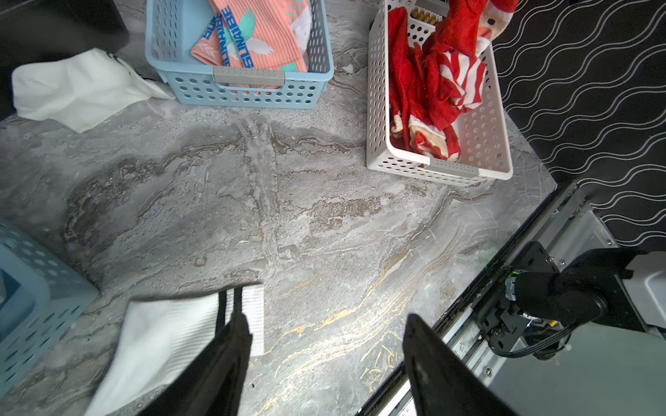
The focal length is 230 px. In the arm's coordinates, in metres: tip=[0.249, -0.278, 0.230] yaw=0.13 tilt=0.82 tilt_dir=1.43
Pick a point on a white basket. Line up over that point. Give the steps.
White basket: at (489, 159)
Spot straight below the gripper: (280, 295)
Error right in the image: about 0.315 m
Error up in the image: about 0.189 m
Image right, in the arm's axes = (cos(yaw), sin(yaw)) = (cos(0.13), sin(0.13)) = (0.992, 0.130)
Image up, in the arm's axes = (-sin(yaw), cos(yaw)) = (-0.130, 0.992)
Move = error right * image right + error up * image up = 0.315 * (0.992, 0.130) + 0.189 * (-0.130, 0.992) = (0.288, 0.228) m
Goal = tip + move = (0.249, -0.278) + (0.288, 0.228) = (0.537, -0.050) m
Distance to move = sqrt(0.288^2 + 0.228^2) = 0.367 m
Already lined up (within 0.02 m)? 0.367 >= 0.02, so no
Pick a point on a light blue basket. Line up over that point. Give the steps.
Light blue basket: at (179, 19)
Spot straight below the gripper: (280, 295)
Error right in the image: about -0.168 m
Error up in the image: about 0.354 m
Image right, in the arm's axes = (cos(yaw), sin(yaw)) = (cos(0.13), sin(0.13)) = (0.992, 0.130)
Image up, in the arm's axes = (-sin(yaw), cos(yaw)) = (-0.130, 0.992)
Move = error right * image right + error up * image up = -0.168 * (0.992, 0.130) + 0.354 * (-0.130, 0.992) = (-0.213, 0.329) m
Goal = tip + move = (0.249, -0.278) + (-0.213, 0.329) = (0.036, 0.051) m
Distance to move = sqrt((-0.213)^2 + 0.329^2) = 0.392 m
Already lined up (within 0.02 m)? 0.392 >= 0.02, so no
